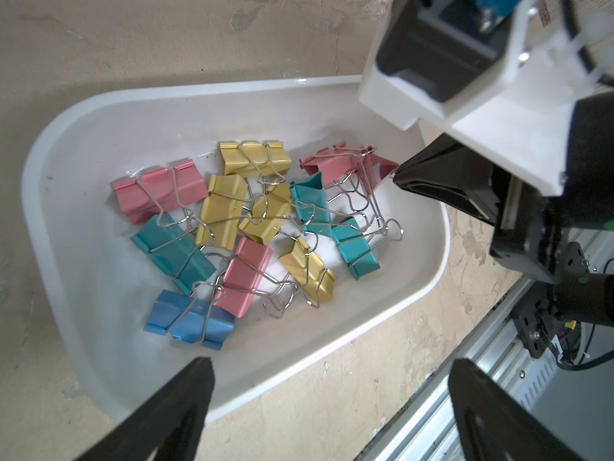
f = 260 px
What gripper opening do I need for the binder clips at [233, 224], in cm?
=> Close to 2.8 cm.
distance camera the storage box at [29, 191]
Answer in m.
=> 0.107 m from the camera.
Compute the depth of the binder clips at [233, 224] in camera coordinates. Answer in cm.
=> Depth: 18.6 cm.
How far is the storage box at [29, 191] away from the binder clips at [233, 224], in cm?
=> My estimate is 9.6 cm.
